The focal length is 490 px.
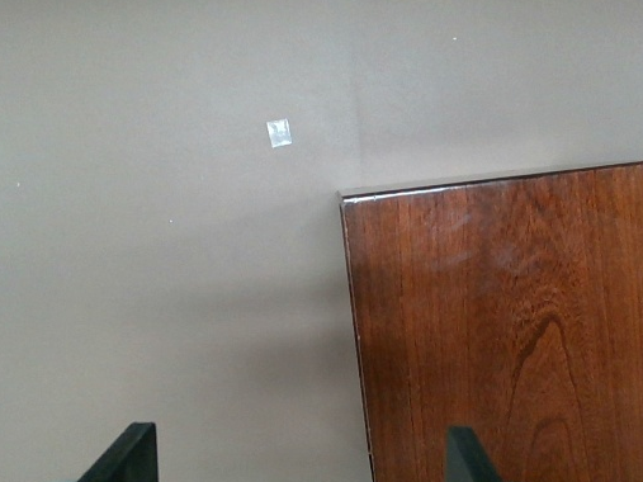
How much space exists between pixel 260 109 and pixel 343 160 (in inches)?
4.38

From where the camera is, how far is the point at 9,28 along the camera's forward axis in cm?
56.1

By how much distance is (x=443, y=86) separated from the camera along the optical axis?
1.866ft

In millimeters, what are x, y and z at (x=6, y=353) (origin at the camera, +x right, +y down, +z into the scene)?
(-386, 138, 606)

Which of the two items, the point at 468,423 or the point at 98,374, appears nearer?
the point at 468,423

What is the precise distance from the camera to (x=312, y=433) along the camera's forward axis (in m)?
0.62

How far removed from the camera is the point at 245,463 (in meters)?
0.62

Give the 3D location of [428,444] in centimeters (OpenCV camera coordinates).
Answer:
(8.8, 16.9, 40.0)

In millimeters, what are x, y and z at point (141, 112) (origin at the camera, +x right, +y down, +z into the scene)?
(-207, -148, 572)

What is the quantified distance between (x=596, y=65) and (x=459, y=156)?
191mm

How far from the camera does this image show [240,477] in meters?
0.62

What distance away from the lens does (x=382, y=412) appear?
1.302ft

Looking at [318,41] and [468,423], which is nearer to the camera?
[468,423]

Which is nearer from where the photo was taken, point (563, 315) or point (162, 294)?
point (563, 315)

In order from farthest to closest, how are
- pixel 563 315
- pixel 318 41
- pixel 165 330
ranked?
1. pixel 165 330
2. pixel 318 41
3. pixel 563 315

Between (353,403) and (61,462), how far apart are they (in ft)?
1.24

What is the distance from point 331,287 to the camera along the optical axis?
1.957 ft

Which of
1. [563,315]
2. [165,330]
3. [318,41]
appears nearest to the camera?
[563,315]

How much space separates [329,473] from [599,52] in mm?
610

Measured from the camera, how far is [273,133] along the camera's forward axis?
0.57 m

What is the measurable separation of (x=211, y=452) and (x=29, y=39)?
1.749 ft

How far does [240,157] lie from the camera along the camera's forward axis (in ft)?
1.90

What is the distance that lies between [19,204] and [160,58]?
23.9cm
